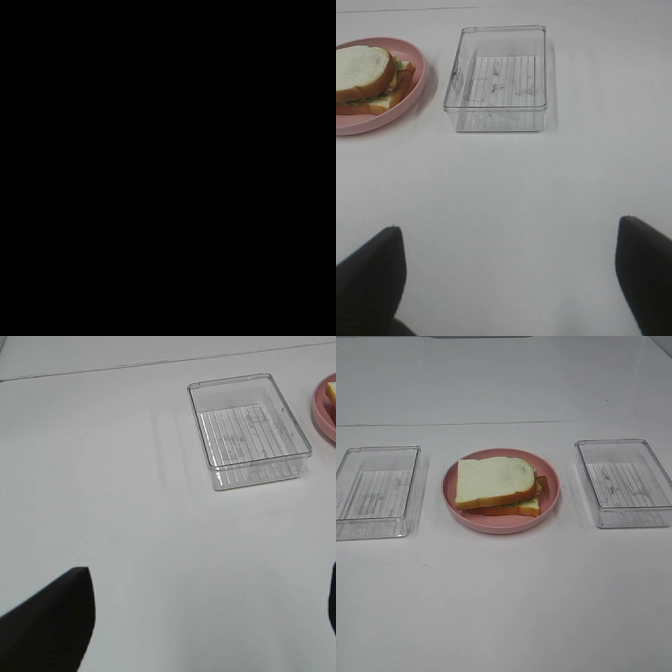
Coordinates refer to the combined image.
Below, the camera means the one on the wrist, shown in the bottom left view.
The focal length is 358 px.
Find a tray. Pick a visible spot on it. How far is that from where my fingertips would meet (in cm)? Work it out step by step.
Where the fingertips would meet: pixel (209, 588), depth ≈ 12.1 cm
Tray: pixel (248, 430), depth ≈ 55.4 cm
Forward = object depth − fingertip depth = 55.4 − 12.1 = 43.3 cm
Right of the fingertips ≈ 6.0 cm
Down from the fingertips ≈ -13.0 cm
Straight-line distance = √(forward² + right² + down²) = √(43.3² + 6.0² + (-13.0)²) = 45.6 cm
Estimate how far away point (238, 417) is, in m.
0.576
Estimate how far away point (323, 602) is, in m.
0.372
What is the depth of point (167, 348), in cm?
72.2
